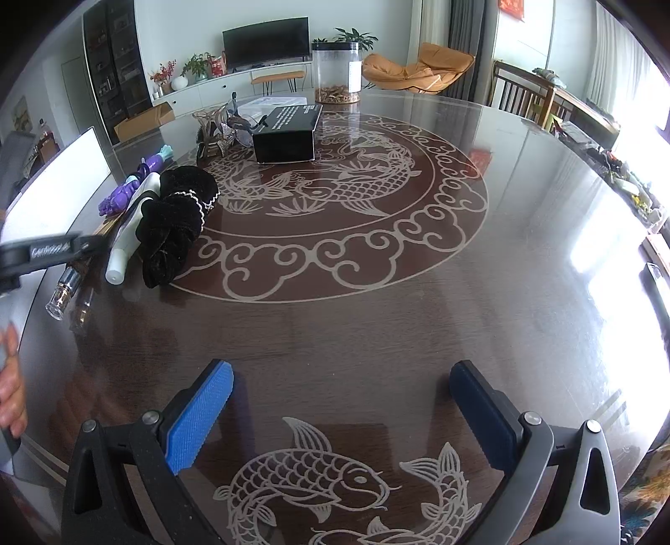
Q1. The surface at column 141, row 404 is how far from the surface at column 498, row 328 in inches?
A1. 7.8 in

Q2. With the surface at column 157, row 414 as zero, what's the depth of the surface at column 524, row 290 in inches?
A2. 2.8 in

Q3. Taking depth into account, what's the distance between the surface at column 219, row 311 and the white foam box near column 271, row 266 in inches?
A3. The camera can't see the white foam box from here.

